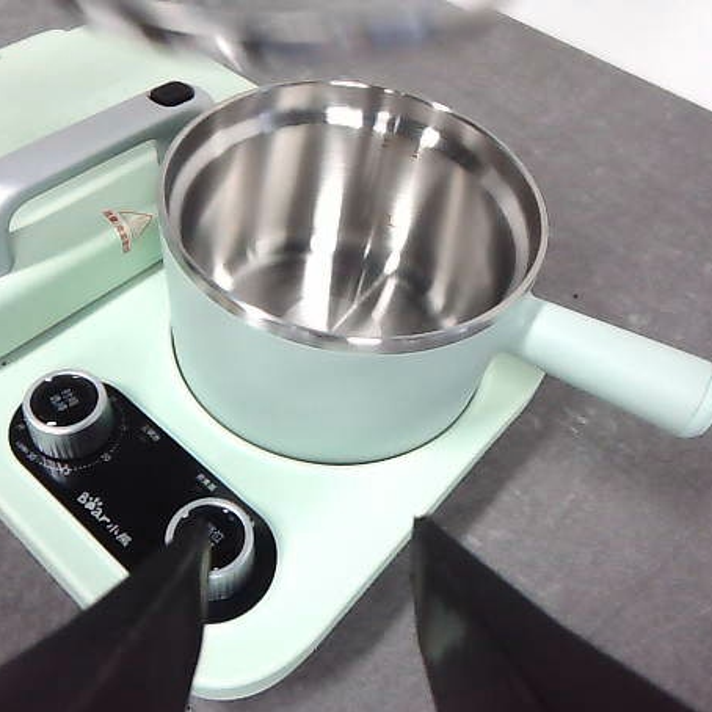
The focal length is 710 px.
How do I reposition the tool tip sideways and up or down so it's aimed at the steel handle @ (151, 116), in cm?
Answer:
left: 7.3cm; up: 6.4cm
Given the gripper's current pointing direction, how far ahead of the fingertips is the steel handle @ (151, 116), in cm?
Answer:
24.4cm
